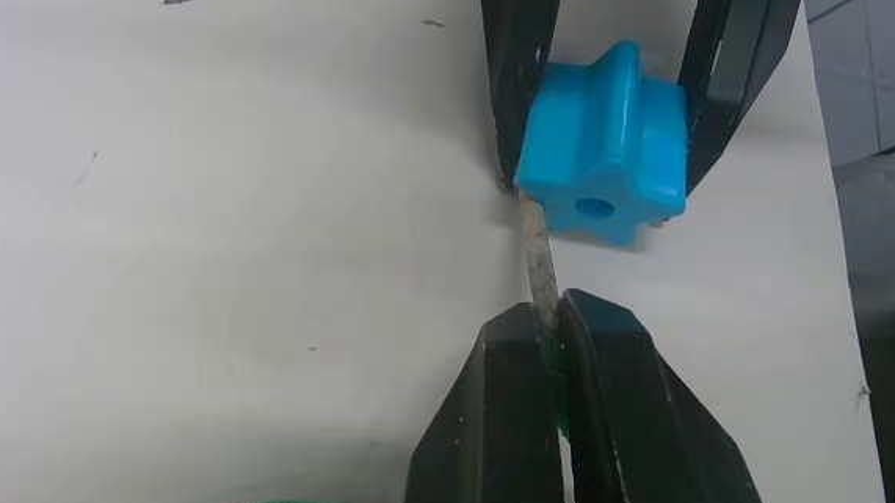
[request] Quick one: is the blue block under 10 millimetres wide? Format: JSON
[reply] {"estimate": false}
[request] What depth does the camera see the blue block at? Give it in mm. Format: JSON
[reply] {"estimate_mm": 112}
